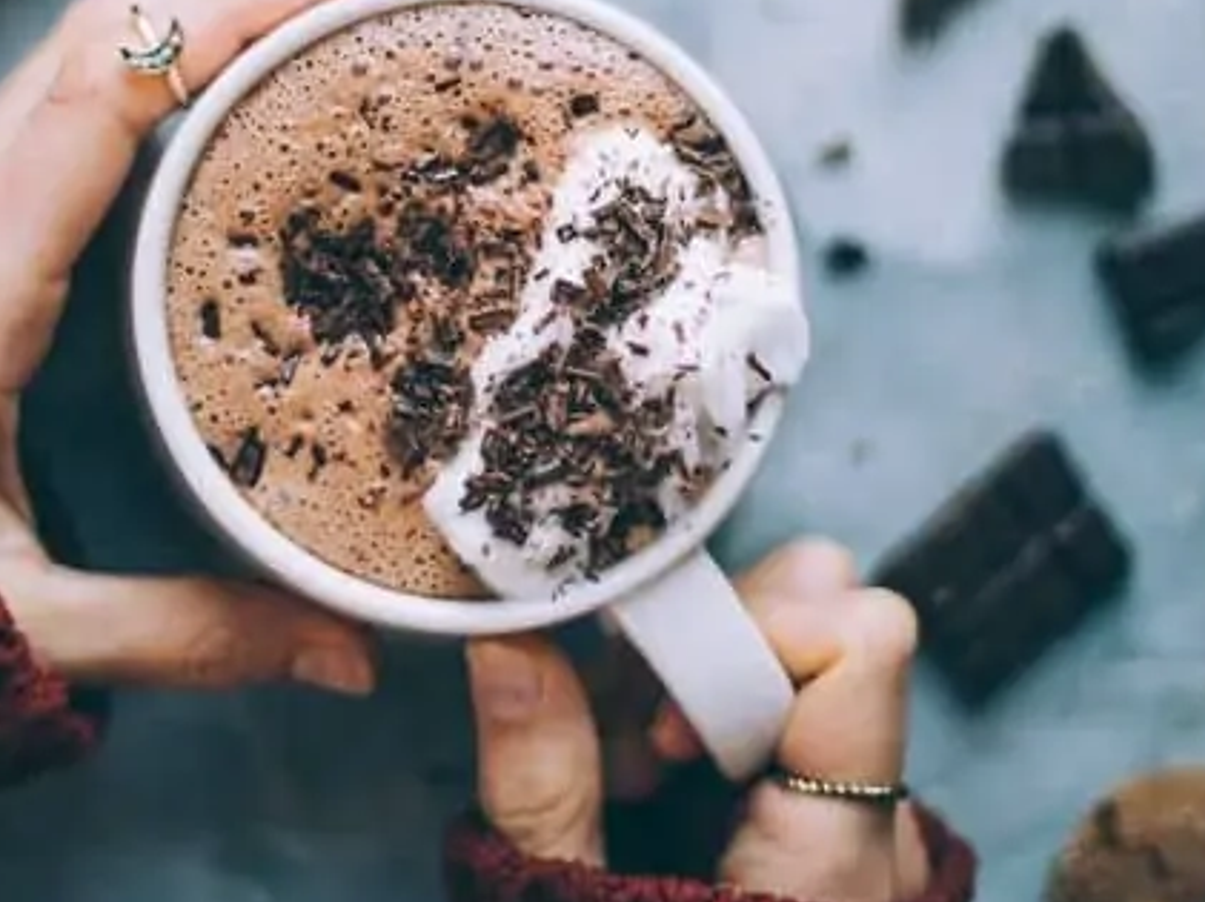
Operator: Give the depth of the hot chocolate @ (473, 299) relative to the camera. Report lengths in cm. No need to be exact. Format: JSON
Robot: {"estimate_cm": 67}
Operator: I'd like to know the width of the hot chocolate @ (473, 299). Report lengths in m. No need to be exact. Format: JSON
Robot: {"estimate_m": 0.09}
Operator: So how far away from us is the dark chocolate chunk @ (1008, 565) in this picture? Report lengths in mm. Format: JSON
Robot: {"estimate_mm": 758}
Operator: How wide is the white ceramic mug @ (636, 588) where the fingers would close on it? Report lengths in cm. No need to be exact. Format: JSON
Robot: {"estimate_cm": 9}
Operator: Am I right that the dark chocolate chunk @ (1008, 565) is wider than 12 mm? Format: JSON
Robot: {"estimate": true}
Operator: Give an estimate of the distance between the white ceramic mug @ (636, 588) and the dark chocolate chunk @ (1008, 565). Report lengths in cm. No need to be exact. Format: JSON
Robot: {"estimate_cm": 11}
